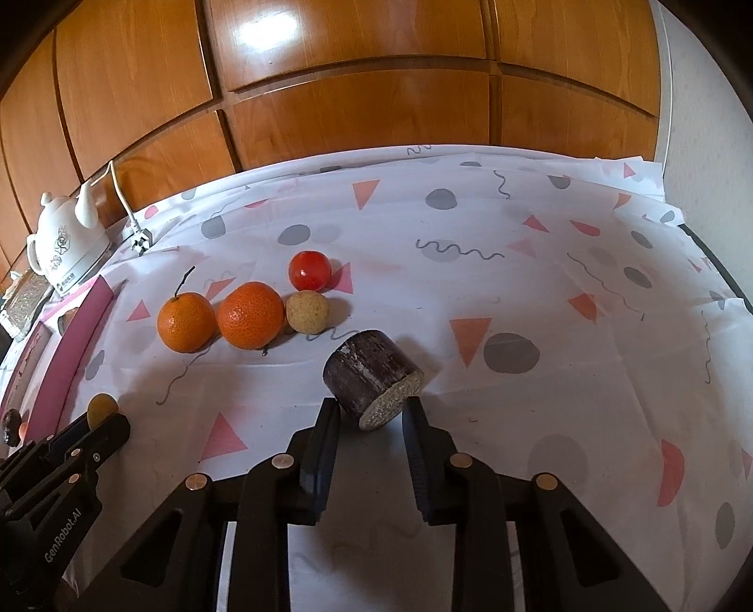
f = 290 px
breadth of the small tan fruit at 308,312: 2.3 cm
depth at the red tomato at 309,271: 17.7 cm
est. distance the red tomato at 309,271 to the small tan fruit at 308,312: 3.8 cm
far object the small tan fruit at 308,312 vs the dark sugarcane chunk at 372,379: the small tan fruit
